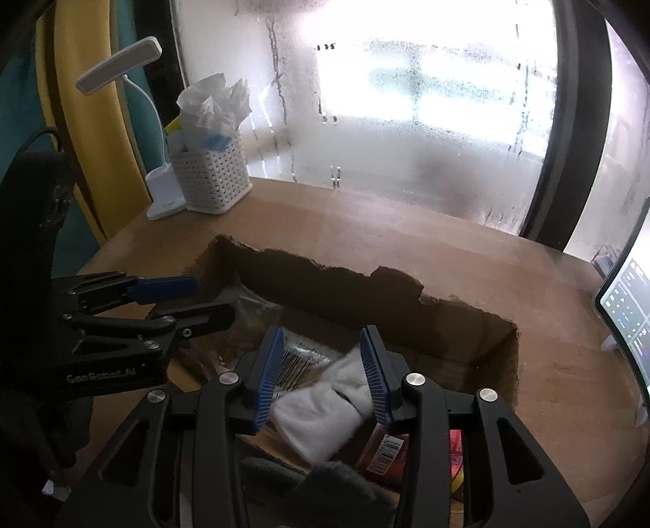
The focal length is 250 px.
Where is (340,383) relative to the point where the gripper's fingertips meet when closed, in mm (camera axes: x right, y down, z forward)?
(10, 33, 8)

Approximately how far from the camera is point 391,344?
19.3cm

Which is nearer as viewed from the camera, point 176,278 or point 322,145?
point 176,278

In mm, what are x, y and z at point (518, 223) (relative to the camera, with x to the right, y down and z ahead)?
(334, -74, 328)

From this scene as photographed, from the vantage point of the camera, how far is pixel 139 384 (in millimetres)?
76

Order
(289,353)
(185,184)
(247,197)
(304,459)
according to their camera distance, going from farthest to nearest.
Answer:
1. (247,197)
2. (185,184)
3. (289,353)
4. (304,459)

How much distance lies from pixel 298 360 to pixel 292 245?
0.548 feet

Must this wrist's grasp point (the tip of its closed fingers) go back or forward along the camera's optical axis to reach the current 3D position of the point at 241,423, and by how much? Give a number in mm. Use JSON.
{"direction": "back", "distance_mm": 71}

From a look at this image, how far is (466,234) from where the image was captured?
293 mm

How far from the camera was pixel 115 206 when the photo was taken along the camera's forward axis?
354 mm

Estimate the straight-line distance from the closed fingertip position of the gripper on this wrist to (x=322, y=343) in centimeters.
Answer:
7.8

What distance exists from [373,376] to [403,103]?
36.3cm

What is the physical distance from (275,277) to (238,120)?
0.816ft

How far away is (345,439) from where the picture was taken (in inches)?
4.38

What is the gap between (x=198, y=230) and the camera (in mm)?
345

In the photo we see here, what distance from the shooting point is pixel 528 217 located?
1.013 ft

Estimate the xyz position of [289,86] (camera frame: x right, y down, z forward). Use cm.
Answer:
(-5.6, -30.6, 34.4)

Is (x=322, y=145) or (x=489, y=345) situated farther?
(x=322, y=145)

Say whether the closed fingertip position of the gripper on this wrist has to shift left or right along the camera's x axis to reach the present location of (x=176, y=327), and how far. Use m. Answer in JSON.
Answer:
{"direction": "left", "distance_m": 0.076}

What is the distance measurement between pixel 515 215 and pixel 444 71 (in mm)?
257

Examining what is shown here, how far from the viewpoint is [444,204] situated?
37.9cm

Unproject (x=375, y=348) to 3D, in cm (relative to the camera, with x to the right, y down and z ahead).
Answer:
(2.0, 3.1, 9.0)

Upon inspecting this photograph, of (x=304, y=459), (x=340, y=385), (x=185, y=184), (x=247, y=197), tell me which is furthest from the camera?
(x=247, y=197)

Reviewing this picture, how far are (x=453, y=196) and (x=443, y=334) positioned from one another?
0.292m

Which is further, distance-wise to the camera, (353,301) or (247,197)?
(247,197)

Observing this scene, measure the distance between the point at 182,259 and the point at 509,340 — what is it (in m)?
0.363

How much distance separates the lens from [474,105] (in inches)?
9.69
